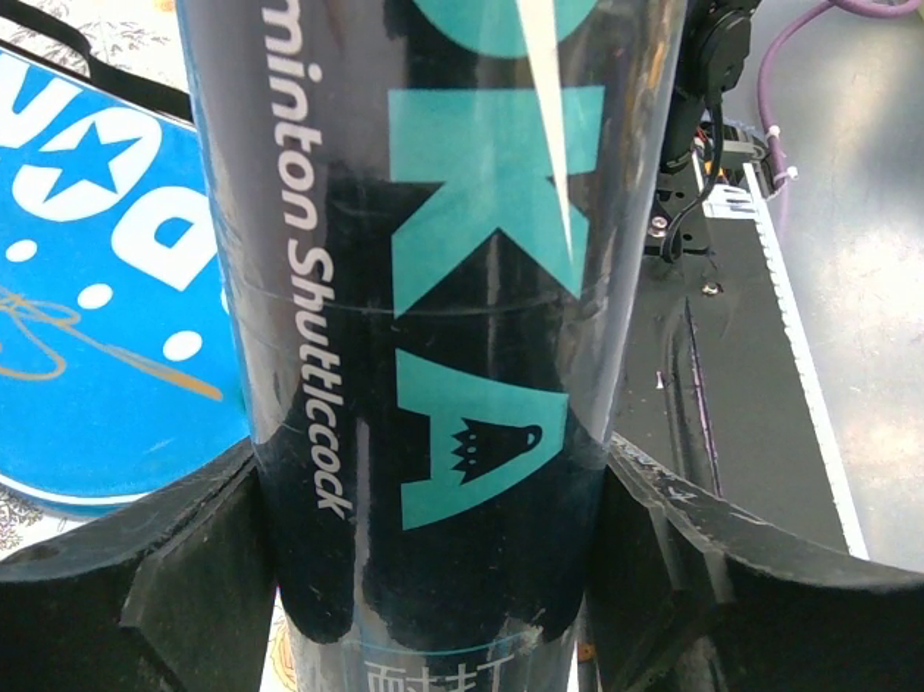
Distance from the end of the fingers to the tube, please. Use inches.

3.8 inches

